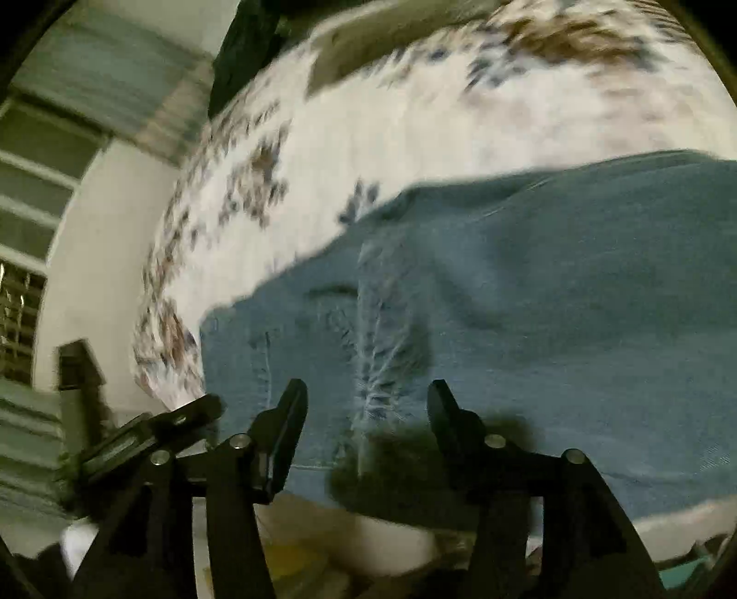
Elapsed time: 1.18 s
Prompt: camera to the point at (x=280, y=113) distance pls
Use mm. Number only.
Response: 367

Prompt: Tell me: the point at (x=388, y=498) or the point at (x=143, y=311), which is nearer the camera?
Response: point at (x=388, y=498)

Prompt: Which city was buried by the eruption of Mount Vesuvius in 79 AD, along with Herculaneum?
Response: Pompeii

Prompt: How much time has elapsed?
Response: The elapsed time is 1.18 seconds.

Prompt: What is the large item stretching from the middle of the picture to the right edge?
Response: Blue denim pants

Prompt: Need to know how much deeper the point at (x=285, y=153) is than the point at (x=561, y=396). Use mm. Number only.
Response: 192

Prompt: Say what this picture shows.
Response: A pair of blue jeans lies on a floral-patterned cloth, with the black jaws of a gripper in front of it.

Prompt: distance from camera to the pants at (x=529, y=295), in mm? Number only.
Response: 125

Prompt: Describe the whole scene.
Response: Blue denim pants are laid out on a pale cloth with a brown and blue floral pattern, seen from a tilted wide-angle camera. Two black gripper jaws reach in from the bottom. A pale wall and a window with bars are on the left, and a dark cloth-like item is near the top.

